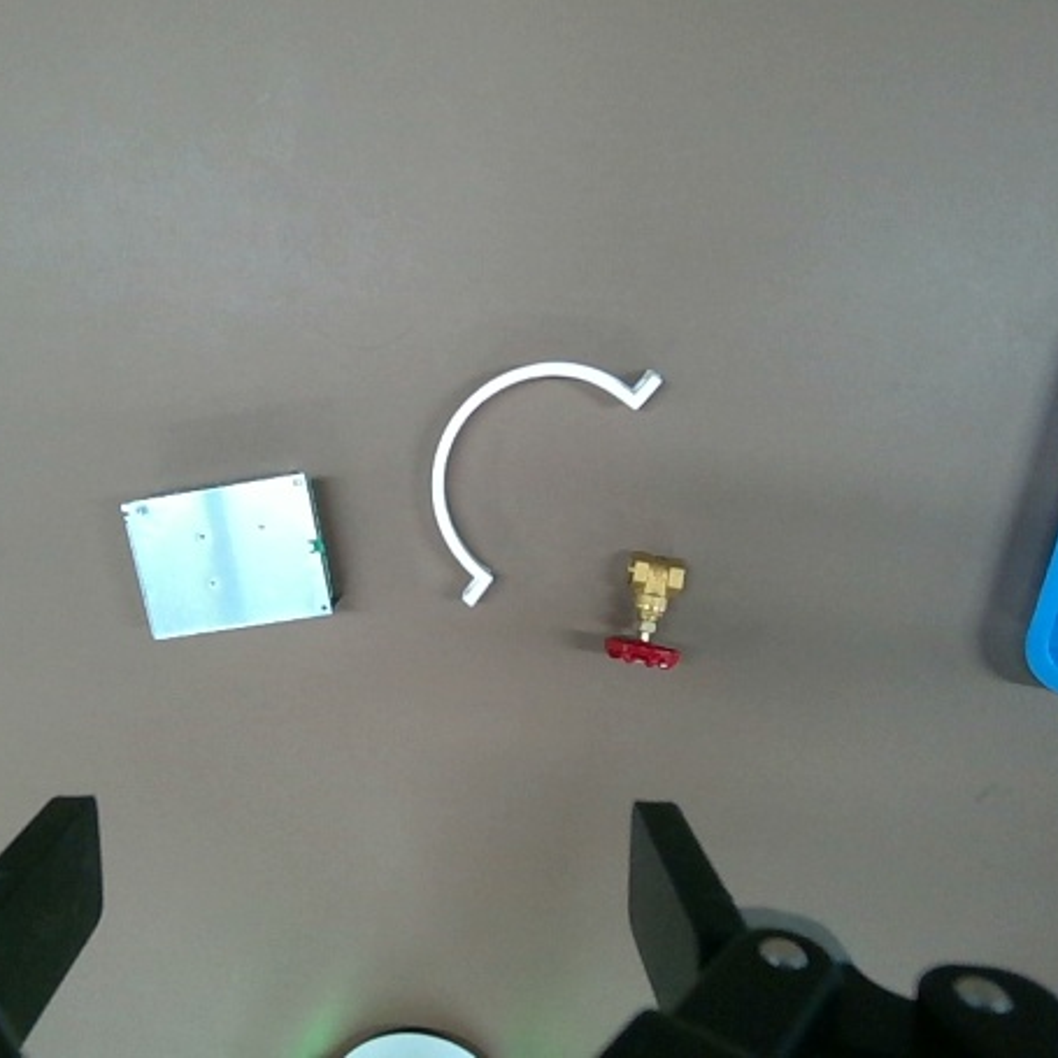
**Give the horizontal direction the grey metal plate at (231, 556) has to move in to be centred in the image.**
right

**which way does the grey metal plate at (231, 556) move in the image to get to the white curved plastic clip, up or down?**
up

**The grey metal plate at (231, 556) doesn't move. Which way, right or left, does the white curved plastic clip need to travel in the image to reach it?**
left

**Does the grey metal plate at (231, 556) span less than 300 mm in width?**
yes

